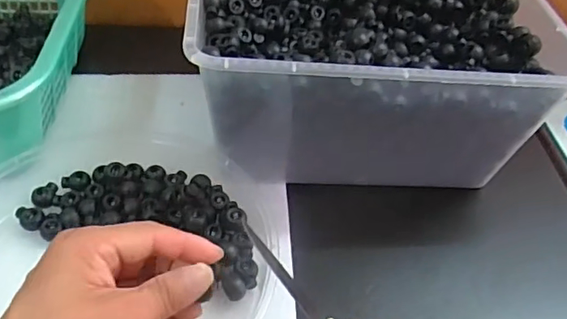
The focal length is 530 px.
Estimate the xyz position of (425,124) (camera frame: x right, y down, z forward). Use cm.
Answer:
(10.8, -2.7, 40.4)

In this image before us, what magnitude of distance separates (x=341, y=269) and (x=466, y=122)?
150mm

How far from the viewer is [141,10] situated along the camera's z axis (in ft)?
2.039

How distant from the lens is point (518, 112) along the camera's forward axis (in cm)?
39.8

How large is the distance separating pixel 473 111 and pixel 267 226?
0.180 metres

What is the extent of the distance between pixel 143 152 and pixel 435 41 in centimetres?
28.0

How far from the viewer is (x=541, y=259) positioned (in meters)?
0.445

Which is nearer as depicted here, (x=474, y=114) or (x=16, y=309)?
(x=16, y=309)

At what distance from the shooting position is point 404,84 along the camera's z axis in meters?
0.376

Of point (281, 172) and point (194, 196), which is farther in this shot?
point (281, 172)

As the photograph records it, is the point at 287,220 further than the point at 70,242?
Yes

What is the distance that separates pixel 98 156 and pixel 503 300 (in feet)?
1.154

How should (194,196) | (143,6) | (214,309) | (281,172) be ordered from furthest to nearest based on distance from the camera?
(143,6) > (281,172) > (194,196) > (214,309)

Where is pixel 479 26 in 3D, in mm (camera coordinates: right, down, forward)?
(174, -118, 466)

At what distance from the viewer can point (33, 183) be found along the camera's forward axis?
0.426m

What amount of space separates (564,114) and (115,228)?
65.5 cm

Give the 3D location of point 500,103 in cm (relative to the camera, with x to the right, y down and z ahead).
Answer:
(16.2, -4.2, 39.2)

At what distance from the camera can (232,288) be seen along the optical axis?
371 mm

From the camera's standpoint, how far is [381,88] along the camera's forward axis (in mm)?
376

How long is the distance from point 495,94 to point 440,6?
12.4cm

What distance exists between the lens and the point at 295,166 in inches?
18.30

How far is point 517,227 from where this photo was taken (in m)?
0.472

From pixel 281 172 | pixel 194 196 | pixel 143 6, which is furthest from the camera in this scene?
pixel 143 6
